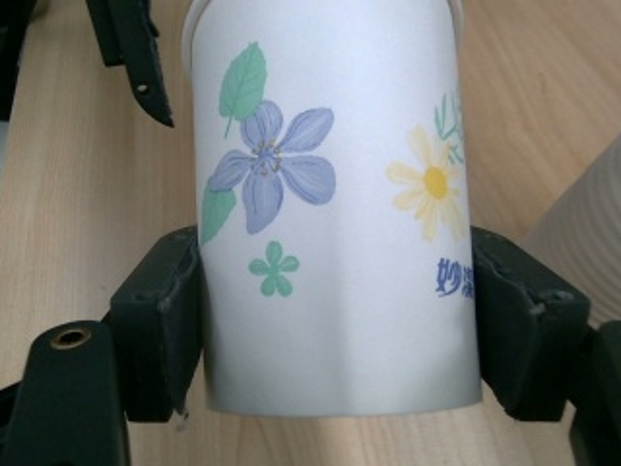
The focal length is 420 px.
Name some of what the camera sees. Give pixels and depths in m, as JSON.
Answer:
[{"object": "flowered paper cup", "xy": [334, 204], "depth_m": 0.074}]

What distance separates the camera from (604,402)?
0.063 meters

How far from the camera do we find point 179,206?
0.763 ft

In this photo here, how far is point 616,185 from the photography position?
0.143 meters

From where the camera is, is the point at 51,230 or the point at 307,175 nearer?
the point at 307,175

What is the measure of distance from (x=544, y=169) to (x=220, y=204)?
231 millimetres

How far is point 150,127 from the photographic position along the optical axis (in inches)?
10.25

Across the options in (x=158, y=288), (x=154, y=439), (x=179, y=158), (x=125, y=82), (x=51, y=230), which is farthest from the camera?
(x=125, y=82)

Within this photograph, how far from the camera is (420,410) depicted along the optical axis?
0.072m

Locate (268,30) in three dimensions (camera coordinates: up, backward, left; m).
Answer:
(0.038, -0.079, 0.008)

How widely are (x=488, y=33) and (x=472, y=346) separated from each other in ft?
0.985

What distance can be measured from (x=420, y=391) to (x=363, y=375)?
10 mm

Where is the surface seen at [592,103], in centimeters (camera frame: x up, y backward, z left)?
(8.3, -27.8, -18.2)

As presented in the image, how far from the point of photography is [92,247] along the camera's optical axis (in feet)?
0.719

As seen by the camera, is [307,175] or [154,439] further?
[154,439]

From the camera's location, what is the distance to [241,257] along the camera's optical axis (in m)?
0.078

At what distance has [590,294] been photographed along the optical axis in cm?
16.2

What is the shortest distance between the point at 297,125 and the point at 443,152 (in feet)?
0.094
